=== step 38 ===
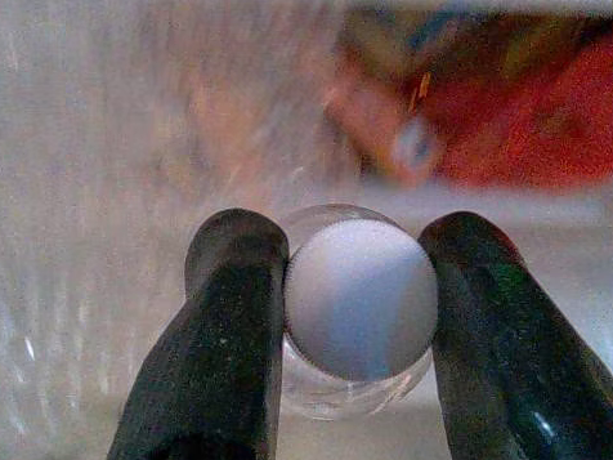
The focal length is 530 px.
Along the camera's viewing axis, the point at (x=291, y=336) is 8.7 cm out.
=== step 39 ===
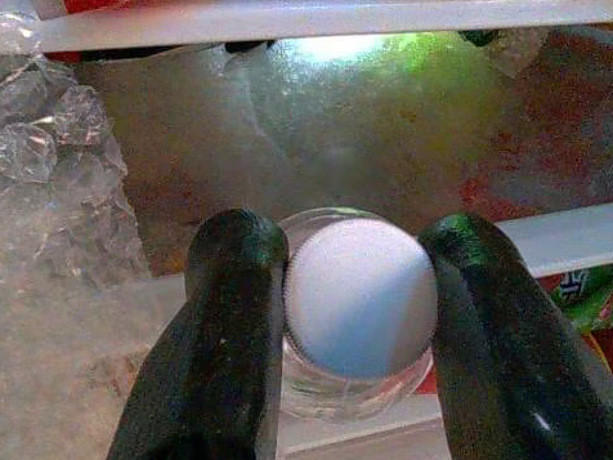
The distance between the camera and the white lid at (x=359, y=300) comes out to 8.6 cm.
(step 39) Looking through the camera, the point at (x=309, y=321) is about 8.5 cm away.
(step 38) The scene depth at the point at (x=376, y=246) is 8.8 cm.
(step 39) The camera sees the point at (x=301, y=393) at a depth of 9.5 cm.
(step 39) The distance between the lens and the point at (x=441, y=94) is 41.7 cm.
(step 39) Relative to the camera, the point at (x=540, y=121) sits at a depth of 40.8 cm.
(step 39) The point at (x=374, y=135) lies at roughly 40.2 cm from the camera.
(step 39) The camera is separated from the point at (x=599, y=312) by 43.3 cm.
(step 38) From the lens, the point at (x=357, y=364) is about 8.5 cm away.
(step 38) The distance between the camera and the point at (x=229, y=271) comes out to 7.8 cm.
